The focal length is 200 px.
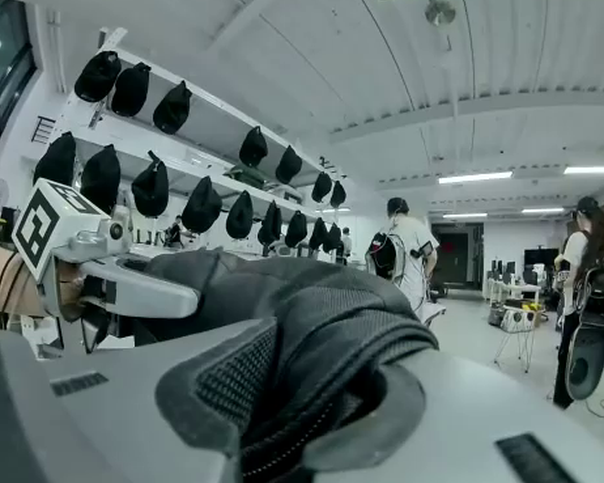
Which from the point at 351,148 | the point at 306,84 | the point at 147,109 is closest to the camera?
the point at 147,109

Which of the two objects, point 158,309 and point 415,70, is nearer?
point 158,309

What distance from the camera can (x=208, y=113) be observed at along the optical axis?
93.0cm

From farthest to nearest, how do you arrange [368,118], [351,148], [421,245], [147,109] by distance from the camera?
[351,148]
[368,118]
[421,245]
[147,109]

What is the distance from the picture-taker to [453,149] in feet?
8.054

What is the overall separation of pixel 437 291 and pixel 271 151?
15.558 ft

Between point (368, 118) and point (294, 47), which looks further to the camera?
point (368, 118)

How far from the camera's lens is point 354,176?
371.0 centimetres

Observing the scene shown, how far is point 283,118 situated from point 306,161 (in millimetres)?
1443

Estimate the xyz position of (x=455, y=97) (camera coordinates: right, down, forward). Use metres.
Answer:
(1.508, -1.354, 1.333)

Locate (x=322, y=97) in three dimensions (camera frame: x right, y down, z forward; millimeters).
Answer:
(242, -1666, 1944)

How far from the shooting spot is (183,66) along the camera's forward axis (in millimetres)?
1434

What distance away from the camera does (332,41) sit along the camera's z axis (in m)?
1.208

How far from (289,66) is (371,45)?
2.697 feet

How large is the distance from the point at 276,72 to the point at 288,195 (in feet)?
4.430

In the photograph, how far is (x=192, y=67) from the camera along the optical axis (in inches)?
57.89

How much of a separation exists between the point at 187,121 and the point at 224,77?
124.8 centimetres

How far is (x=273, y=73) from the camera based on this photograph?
1.635 m

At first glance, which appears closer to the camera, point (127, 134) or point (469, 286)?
point (127, 134)

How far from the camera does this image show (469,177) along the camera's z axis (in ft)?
7.940

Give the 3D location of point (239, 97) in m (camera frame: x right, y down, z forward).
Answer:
(-0.763, -1.745, 1.984)

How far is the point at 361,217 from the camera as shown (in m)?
4.338

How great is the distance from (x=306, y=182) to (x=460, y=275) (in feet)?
15.320
